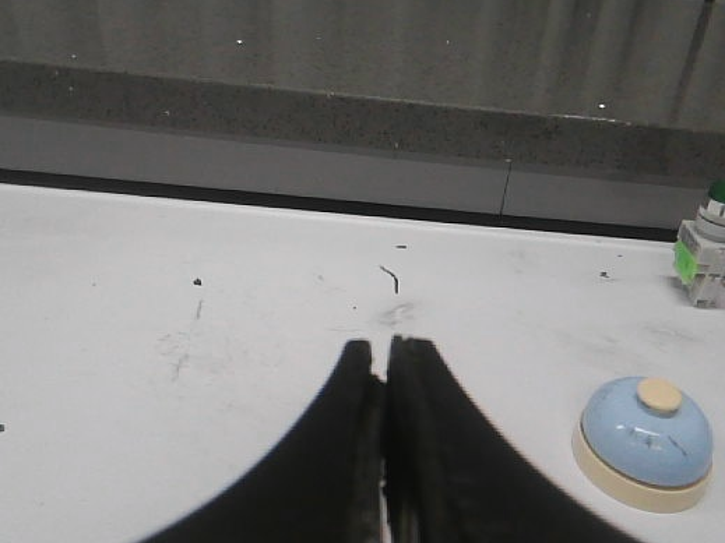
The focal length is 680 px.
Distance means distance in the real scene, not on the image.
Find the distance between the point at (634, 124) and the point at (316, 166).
Around 23 centimeters.

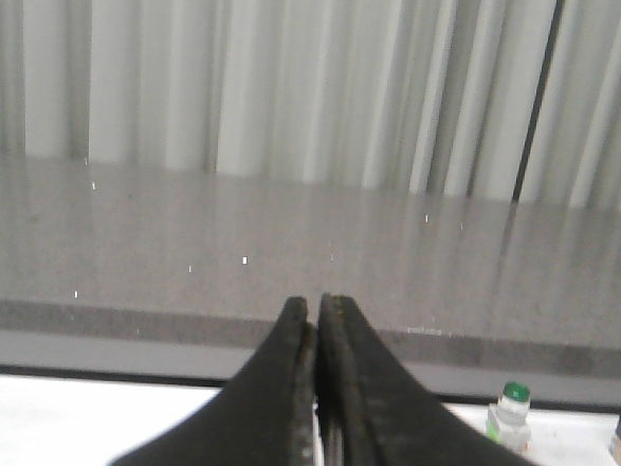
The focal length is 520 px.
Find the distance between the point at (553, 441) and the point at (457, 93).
Around 78 centimeters.

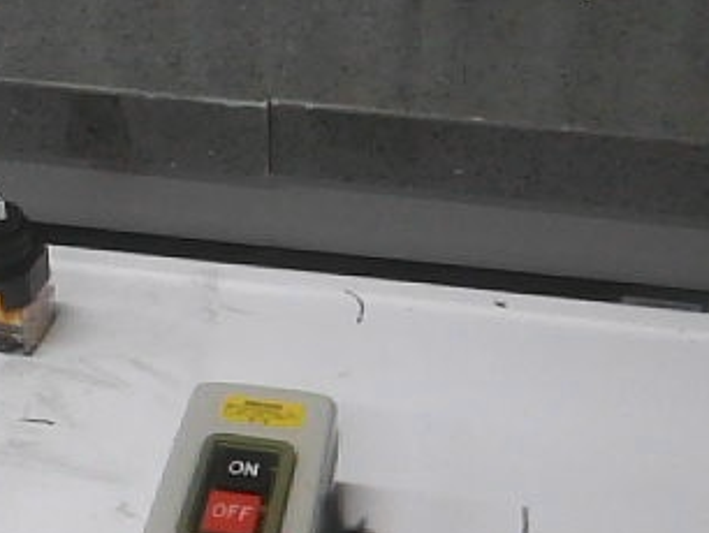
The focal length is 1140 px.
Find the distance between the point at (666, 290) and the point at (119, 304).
Around 27 centimeters.

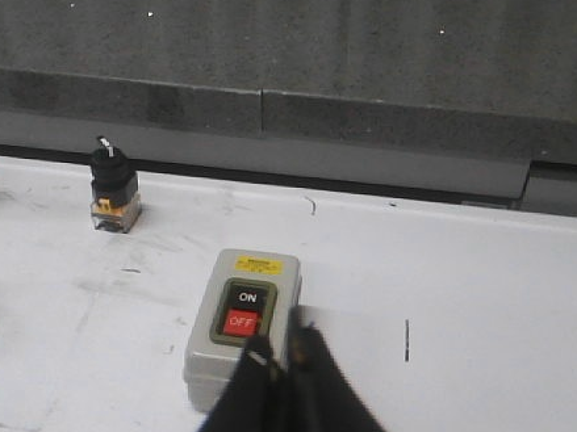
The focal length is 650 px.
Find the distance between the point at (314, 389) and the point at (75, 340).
Around 37 centimeters.

